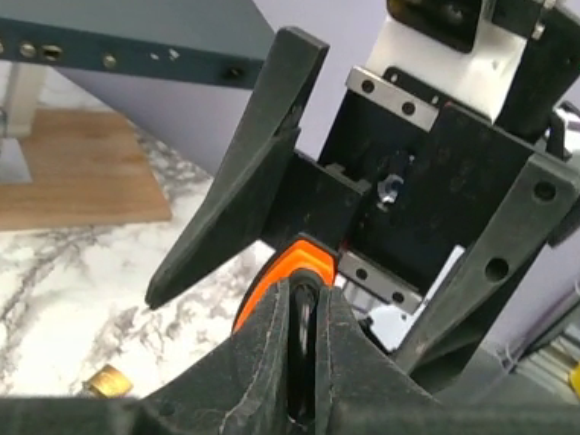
How far does point x=162, y=333 lie from the point of view of this shot?
roughly 71.7 cm
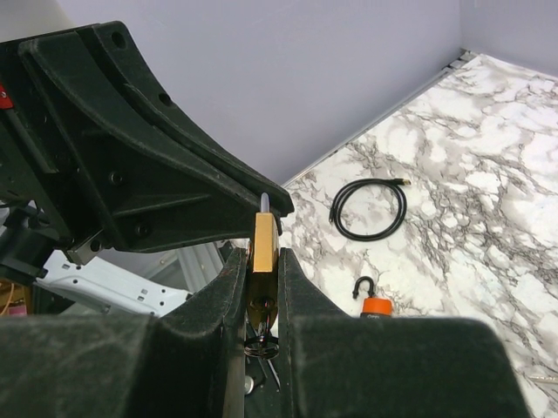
How far does point x=180, y=136 lie from the point of view of this shot?
roughly 15.6 cm
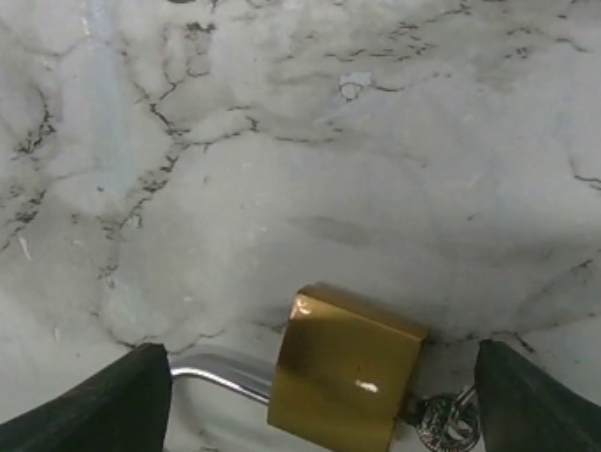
How far does point x=123, y=123 lie from the point of view of this shot?
roughly 17.2 cm
